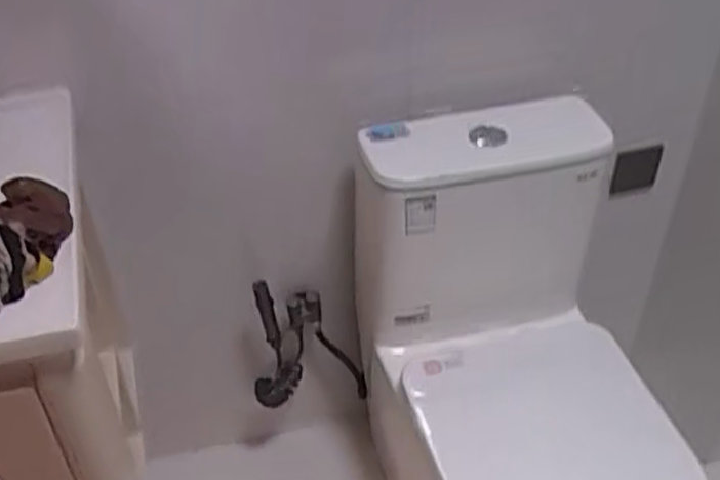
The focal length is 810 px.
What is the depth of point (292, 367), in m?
1.460
